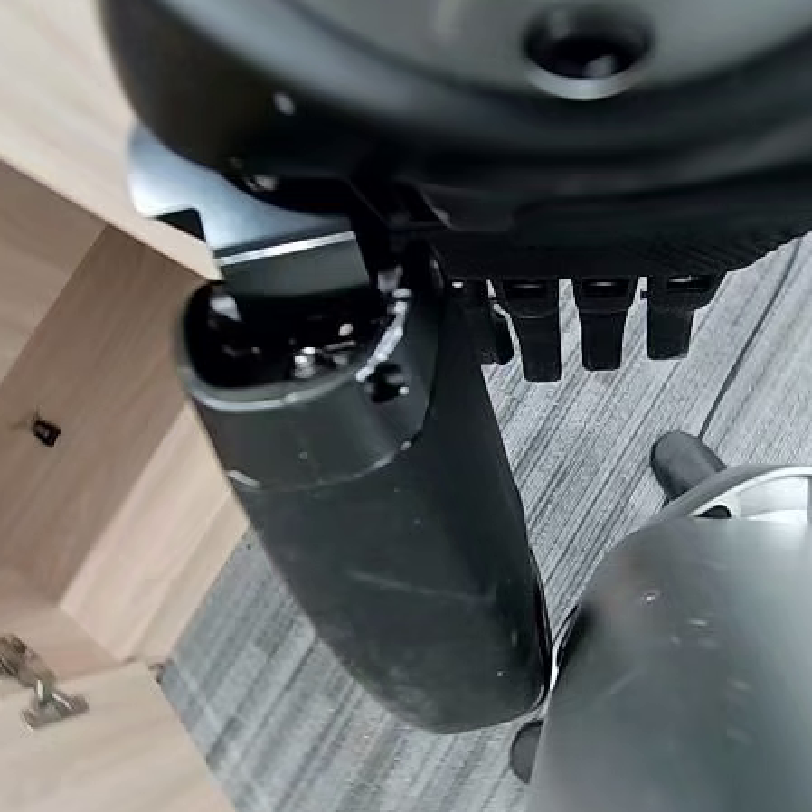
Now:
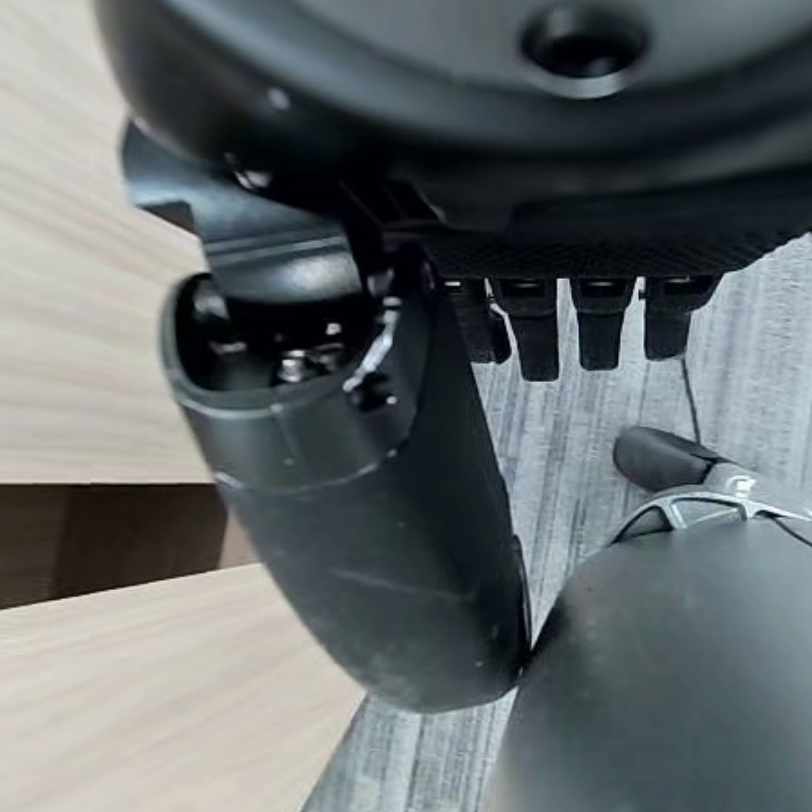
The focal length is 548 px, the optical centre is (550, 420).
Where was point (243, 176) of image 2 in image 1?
on the gripper
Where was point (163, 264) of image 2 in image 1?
hidden
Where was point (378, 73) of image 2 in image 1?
on the gripper
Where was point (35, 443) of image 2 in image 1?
[100, 201]
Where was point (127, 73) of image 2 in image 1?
on the gripper
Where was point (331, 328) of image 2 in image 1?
on the gripper
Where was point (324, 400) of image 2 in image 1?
on the gripper
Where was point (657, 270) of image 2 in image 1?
on the gripper
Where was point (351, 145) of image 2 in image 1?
on the gripper
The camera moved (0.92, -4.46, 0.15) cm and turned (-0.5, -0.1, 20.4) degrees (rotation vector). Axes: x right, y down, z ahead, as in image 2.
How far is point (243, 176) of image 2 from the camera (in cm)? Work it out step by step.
Same point in image 1: it moves with the camera, so can't triangulate
Depth ≈ 5.2 cm
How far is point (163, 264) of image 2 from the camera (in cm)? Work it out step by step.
Same point in image 1: hidden, so can't triangulate
Depth ≈ 38.3 cm
